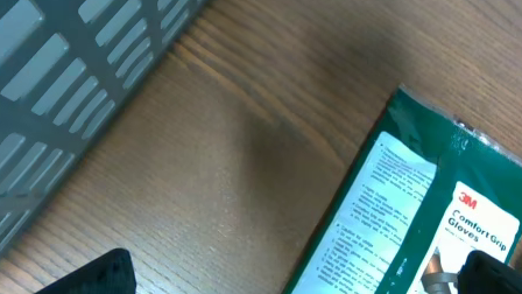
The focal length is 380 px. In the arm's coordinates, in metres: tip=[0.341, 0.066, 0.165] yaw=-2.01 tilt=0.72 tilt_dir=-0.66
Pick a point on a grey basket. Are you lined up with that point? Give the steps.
Grey basket: at (61, 4)
Going straight down, the gripper lands at: (244, 246)
Offset right in the picture ~ -0.071 m
Offset up in the picture ~ 0.079 m
Picture right, in the arm's axes = (cos(yaw), sin(yaw)) = (cos(-2.01), sin(-2.01)) = (-0.425, -0.905)
Picture up, in the arm's axes = (-sin(yaw), cos(yaw)) = (0.905, -0.425)
Move = offset right * picture right + offset up * picture up = -0.071 * (-0.425, -0.905) + 0.079 * (0.905, -0.425) = (0.102, 0.031) m
Target = tip + move = (0.341, 0.066) + (0.102, 0.031) = (0.443, 0.097) m
Length of the move = sqrt(0.102**2 + 0.031**2) = 0.107 m
Lined up (within 0.02 m)? 0.107 >= 0.02, so no
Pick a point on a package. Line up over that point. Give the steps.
Package: at (436, 196)
Going straight down, the gripper lands at: (244, 246)
Offset right in the picture ~ 0.139 m
Offset up in the picture ~ 0.036 m
Picture right, in the arm's axes = (cos(yaw), sin(yaw)) = (cos(-2.01), sin(-2.01)) = (-0.425, -0.905)
Picture up, in the arm's axes = (-sin(yaw), cos(yaw)) = (0.905, -0.425)
Move = offset right * picture right + offset up * picture up = 0.139 * (-0.425, -0.905) + 0.036 * (0.905, -0.425) = (-0.026, -0.141) m
Target = tip + move = (0.341, 0.066) + (-0.026, -0.141) = (0.315, -0.075) m
Length of the move = sqrt((-0.026)**2 + (-0.141)**2) = 0.143 m
Lined up already (within 0.02 m)? 0.143 >= 0.02, so no
